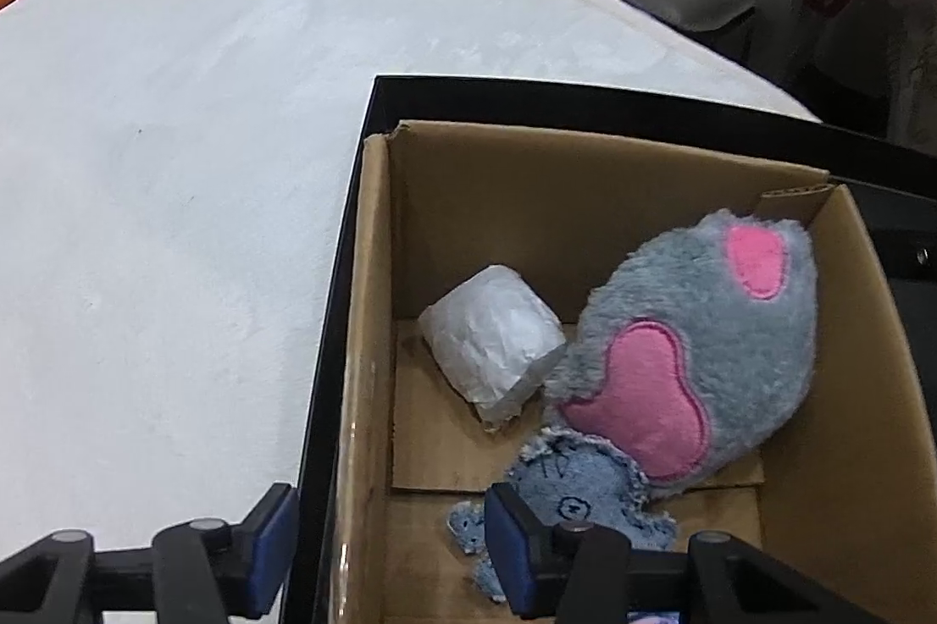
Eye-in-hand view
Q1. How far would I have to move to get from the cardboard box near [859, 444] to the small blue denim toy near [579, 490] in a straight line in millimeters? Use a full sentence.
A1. The segment joining the cardboard box and the small blue denim toy has a length of 90 mm.

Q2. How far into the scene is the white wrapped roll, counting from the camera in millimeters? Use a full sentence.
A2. The camera is separated from the white wrapped roll by 197 mm.

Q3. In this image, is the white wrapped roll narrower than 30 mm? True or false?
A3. false

